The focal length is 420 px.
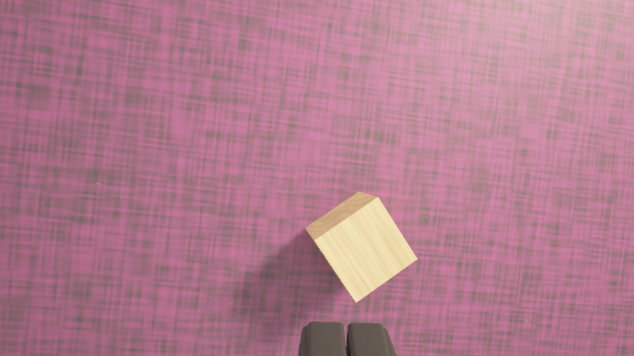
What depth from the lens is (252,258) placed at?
1.160ft

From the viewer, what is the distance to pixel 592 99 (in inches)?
15.58

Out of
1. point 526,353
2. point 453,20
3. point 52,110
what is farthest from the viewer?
point 526,353

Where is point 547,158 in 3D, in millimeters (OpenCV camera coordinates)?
(217, -18, 391)

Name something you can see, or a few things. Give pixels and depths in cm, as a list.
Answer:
- cube [362,243]: 30.8 cm

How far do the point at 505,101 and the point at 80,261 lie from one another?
0.391 metres

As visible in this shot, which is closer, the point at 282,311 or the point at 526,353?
the point at 282,311

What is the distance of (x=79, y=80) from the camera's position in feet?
1.075

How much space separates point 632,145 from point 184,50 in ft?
1.396

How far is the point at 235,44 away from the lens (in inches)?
13.55

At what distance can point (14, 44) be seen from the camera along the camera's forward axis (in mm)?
320

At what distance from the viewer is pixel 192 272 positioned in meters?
0.347

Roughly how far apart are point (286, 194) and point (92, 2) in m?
0.216

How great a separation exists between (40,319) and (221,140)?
202mm

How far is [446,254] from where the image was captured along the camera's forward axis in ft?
1.246

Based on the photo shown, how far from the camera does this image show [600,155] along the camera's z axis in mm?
399

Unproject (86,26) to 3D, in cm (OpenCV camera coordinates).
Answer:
(-18.1, -11.9, 32.7)

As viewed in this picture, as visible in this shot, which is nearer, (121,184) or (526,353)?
(121,184)
